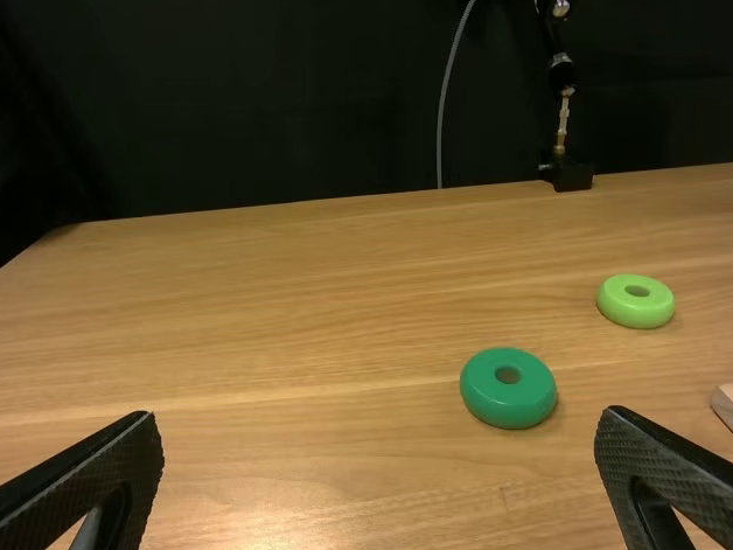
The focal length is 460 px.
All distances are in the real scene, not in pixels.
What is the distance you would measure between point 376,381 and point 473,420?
7.1 centimetres

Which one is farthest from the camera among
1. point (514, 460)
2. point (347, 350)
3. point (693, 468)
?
point (347, 350)

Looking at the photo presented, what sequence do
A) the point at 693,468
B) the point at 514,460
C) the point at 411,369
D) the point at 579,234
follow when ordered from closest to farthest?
the point at 693,468, the point at 514,460, the point at 411,369, the point at 579,234

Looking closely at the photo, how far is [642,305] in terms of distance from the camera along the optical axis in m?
0.33

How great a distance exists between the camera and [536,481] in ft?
0.78

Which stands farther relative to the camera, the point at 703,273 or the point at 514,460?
the point at 703,273

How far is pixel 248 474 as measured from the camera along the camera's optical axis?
0.26m

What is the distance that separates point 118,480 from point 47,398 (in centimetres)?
32.6

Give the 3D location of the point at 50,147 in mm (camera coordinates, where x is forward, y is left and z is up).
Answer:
(629, 438, 177)

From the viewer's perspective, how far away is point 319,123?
2.145 ft

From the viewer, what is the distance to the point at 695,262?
40.6 centimetres

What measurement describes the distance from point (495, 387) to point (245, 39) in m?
0.55

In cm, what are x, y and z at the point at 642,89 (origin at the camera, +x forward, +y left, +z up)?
(66.3, -40.8, 27.5)

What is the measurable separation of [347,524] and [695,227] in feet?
1.49

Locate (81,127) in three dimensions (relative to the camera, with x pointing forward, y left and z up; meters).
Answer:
(0.636, 0.400, 0.207)

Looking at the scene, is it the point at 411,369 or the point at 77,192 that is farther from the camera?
the point at 77,192

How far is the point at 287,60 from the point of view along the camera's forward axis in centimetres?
61.0

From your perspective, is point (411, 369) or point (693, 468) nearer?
point (693, 468)

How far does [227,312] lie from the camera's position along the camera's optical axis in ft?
1.32

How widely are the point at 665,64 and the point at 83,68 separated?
81.0 centimetres

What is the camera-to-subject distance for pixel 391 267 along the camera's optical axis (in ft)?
1.46

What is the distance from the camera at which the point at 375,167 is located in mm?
691

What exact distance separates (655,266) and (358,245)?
283 millimetres
